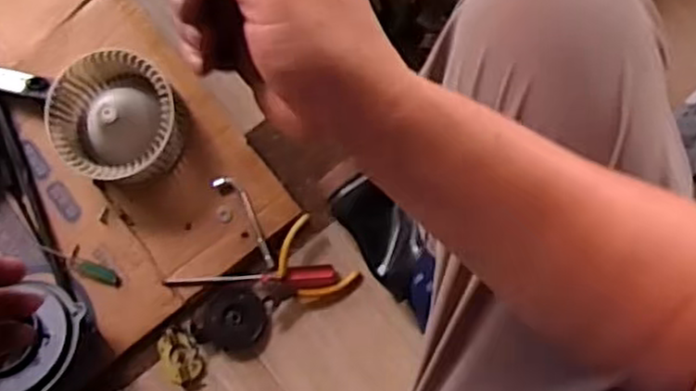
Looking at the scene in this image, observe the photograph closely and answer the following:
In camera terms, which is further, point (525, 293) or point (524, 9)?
point (524, 9)

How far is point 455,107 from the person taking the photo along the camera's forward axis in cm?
33.6

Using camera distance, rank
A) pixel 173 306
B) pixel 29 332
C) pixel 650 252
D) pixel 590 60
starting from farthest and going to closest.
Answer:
1. pixel 173 306
2. pixel 29 332
3. pixel 590 60
4. pixel 650 252

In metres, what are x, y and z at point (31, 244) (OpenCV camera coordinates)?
(-0.365, 0.057, 0.833)

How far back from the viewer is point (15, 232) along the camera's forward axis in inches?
33.26

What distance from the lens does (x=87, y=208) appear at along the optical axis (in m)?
0.86

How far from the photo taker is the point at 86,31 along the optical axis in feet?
2.93

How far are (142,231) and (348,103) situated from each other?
582mm

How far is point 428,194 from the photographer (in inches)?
13.68

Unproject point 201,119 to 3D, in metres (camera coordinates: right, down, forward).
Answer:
(-0.173, -0.089, 0.872)

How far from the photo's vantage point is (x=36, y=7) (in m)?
0.91

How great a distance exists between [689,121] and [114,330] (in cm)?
66.1

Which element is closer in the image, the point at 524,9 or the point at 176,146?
the point at 524,9

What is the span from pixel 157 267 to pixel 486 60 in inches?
21.03

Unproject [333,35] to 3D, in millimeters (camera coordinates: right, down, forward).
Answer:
(-7, -67, 316)

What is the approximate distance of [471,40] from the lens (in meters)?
0.44

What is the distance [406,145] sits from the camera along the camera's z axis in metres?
0.34

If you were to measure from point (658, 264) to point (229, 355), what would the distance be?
585mm

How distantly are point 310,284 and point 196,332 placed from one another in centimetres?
14.0

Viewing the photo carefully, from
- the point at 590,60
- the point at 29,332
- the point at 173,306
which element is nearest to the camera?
the point at 590,60

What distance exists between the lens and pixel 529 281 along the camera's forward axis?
35.8 centimetres

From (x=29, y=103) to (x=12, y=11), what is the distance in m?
0.12
